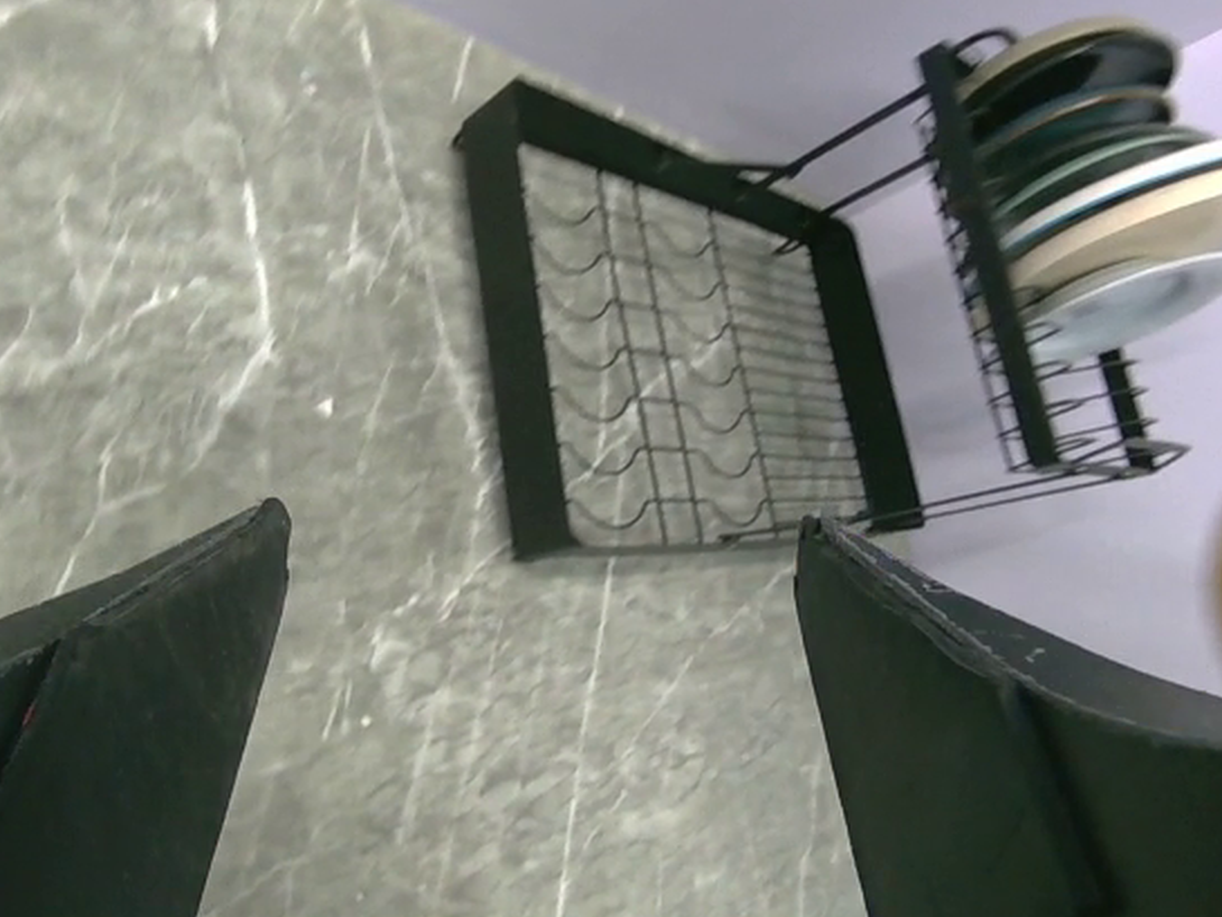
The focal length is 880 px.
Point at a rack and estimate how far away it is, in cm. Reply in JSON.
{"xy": [696, 397], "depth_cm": 64.6}
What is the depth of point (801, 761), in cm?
64.0
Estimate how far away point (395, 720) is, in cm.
43.5
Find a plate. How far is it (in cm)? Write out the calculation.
Location: (1095, 52)
Opposite edges: (962, 98), (1171, 40)
Size in pixels = √((1171 − 962)² + (98 − 40)²) = 217 px
True size ≈ 12.2 cm
Distance from the camera = focal length × true size ÷ size in pixels = 880 × 12.2 ÷ 217 = 49.5 cm
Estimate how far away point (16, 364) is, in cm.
36.6
